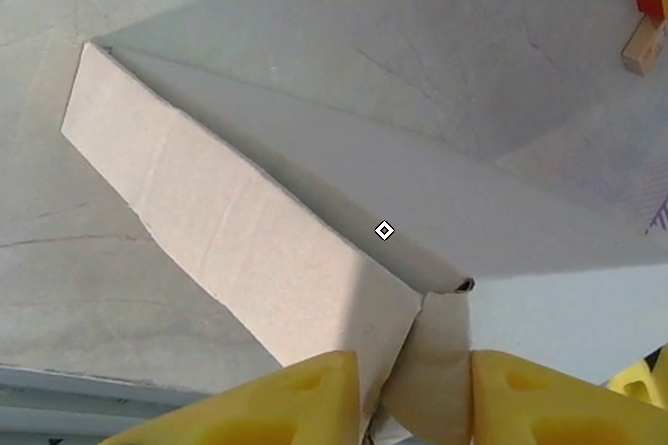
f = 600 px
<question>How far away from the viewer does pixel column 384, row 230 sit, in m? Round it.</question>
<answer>0.11 m</answer>
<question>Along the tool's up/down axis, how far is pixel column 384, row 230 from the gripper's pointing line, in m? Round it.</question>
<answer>0.01 m up</answer>
